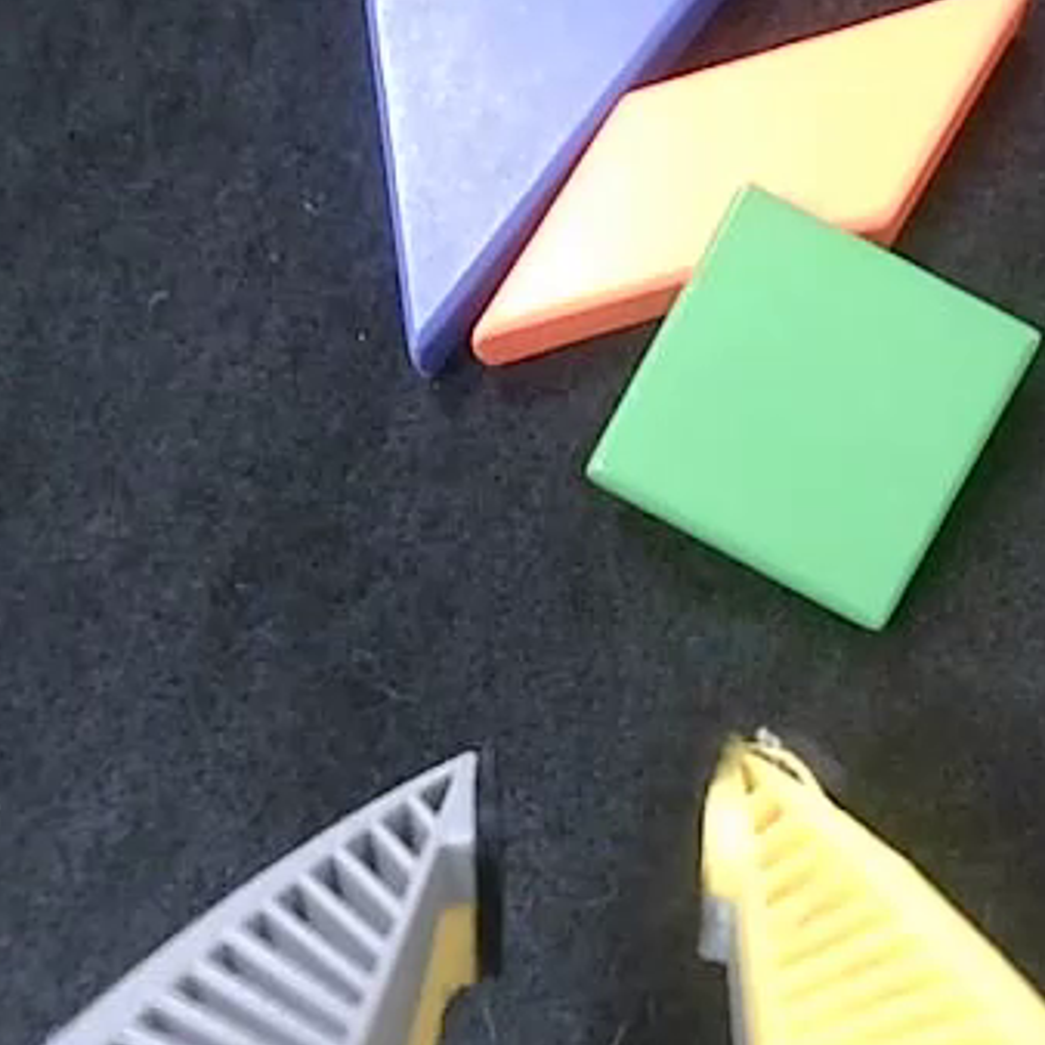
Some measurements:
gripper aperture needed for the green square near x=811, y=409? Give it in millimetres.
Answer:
Close to 34 millimetres.
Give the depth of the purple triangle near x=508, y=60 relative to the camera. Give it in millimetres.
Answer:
The depth is 160 millimetres.
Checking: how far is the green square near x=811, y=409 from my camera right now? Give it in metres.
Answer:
0.144 metres, roughly.
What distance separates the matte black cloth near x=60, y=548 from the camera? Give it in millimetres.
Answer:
The matte black cloth near x=60, y=548 sits about 164 millimetres away.
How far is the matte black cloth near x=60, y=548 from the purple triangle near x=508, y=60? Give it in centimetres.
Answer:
Approximately 7.6 centimetres.
